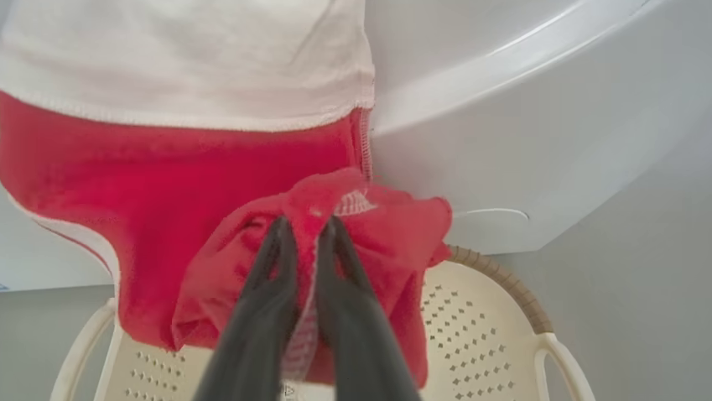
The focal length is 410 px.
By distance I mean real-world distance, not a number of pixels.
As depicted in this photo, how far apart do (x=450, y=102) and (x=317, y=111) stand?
0.080m

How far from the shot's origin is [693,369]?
0.417 m

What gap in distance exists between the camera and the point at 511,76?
0.197m

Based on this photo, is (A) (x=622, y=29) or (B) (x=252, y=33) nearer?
(B) (x=252, y=33)

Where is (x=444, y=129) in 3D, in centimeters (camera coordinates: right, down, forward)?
(4.8, -3.9, 22.6)

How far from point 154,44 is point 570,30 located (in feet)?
0.565

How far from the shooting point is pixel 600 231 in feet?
1.541

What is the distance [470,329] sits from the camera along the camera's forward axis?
0.315 m

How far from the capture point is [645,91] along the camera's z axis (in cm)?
22.4

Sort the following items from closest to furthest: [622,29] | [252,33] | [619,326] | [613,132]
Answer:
[252,33] < [622,29] < [613,132] < [619,326]

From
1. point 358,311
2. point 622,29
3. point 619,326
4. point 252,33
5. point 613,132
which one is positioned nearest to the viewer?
point 358,311

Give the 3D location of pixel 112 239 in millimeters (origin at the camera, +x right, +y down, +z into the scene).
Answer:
(-103, 17, 163)

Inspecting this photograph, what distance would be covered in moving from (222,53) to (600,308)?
438 millimetres

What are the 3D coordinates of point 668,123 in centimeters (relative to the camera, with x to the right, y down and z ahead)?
(18.9, -4.7, 26.0)

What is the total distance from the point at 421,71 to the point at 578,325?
0.334 metres

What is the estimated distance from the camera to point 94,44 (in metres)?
0.127

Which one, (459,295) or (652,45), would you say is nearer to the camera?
(652,45)

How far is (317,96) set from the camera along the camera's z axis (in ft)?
0.508

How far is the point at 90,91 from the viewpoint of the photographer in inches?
5.34

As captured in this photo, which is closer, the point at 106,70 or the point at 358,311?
the point at 358,311

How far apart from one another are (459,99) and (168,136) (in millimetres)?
139

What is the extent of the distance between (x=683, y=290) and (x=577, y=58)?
1.249 feet

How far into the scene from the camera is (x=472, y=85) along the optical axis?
7.95 inches
